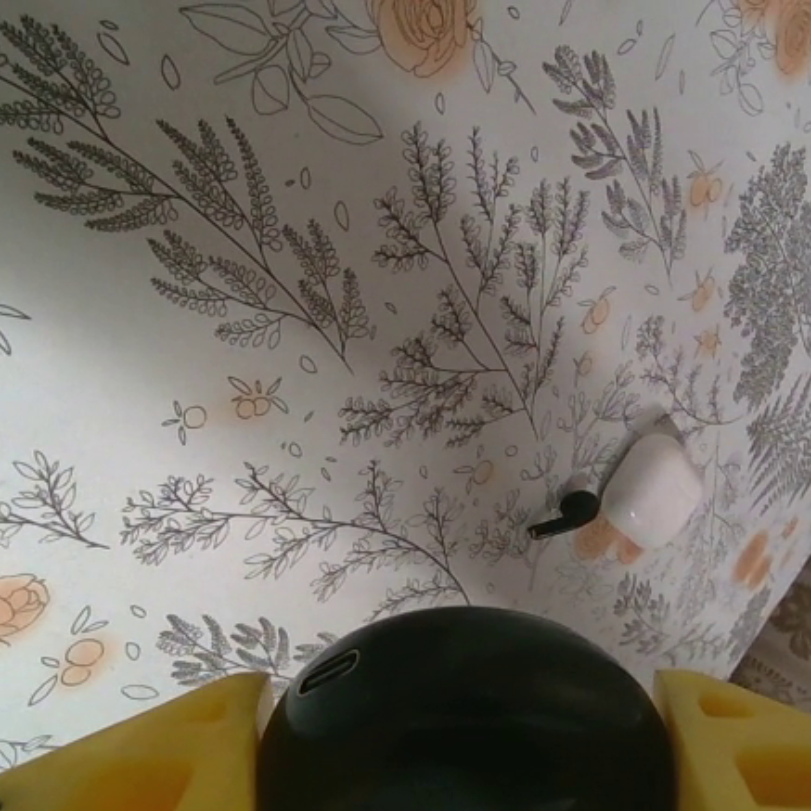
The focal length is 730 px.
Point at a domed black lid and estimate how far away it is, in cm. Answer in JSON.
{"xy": [464, 750], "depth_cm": 7.1}
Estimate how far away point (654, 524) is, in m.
0.313
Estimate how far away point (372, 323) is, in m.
0.189
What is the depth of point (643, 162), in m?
0.234
